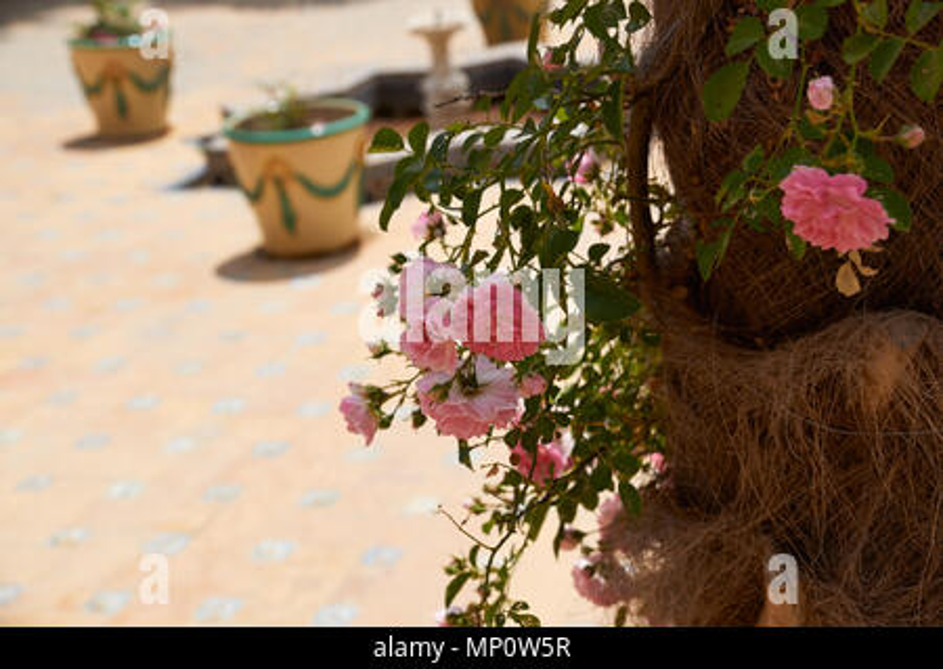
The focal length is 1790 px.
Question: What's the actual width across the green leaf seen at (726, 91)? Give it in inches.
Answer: 0.7 inches

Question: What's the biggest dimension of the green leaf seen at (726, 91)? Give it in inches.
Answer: 1.3 inches

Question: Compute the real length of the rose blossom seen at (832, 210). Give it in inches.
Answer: 2.2 inches

